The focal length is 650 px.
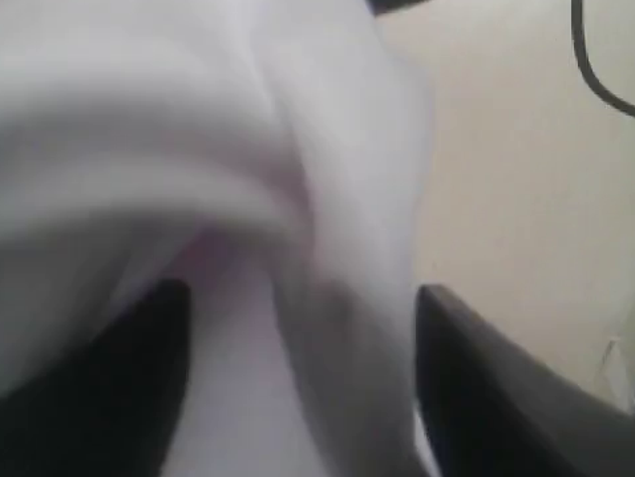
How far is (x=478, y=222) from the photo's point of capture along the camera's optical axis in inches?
13.20

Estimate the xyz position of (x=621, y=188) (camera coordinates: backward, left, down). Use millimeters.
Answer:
(-420, -195, -33)

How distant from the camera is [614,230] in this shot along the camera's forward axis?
16.02 inches

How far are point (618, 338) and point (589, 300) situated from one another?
0.03 m

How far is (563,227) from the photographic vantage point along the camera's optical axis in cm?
37.6

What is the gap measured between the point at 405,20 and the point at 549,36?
0.12 m

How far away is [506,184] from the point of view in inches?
13.90

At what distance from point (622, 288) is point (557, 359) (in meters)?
0.08

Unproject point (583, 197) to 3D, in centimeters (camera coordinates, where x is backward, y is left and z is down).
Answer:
(-39.3, -16.0, -2.5)

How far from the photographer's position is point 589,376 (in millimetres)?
370

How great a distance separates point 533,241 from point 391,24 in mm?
140

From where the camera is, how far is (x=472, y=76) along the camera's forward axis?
0.35 m

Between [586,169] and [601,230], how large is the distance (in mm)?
38

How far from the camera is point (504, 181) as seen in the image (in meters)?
0.35

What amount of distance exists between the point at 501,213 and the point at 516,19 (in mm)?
125

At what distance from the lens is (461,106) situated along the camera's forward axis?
346mm

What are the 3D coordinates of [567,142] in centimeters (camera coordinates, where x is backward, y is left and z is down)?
(-39.4, -15.2, -5.8)

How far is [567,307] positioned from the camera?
1.204 ft
